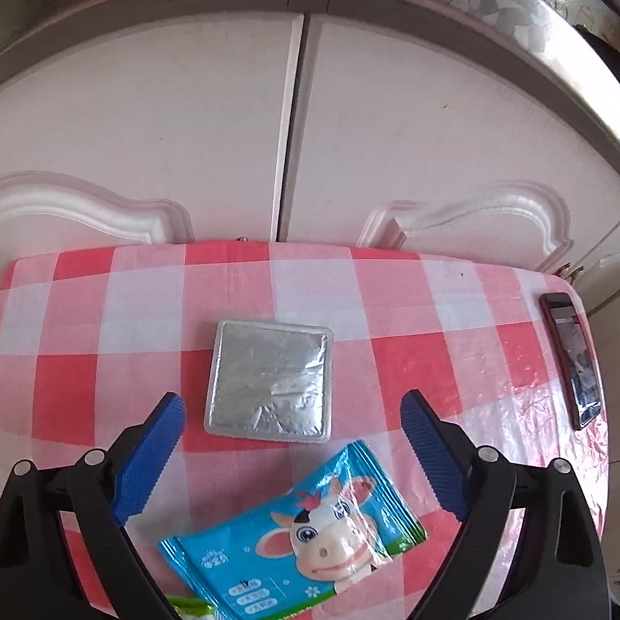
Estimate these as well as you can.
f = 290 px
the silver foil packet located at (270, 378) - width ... 6.4 cm
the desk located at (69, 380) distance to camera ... 13.9 cm
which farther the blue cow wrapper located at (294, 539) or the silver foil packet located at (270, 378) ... the silver foil packet
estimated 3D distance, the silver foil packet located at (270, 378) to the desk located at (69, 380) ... 12.8 cm
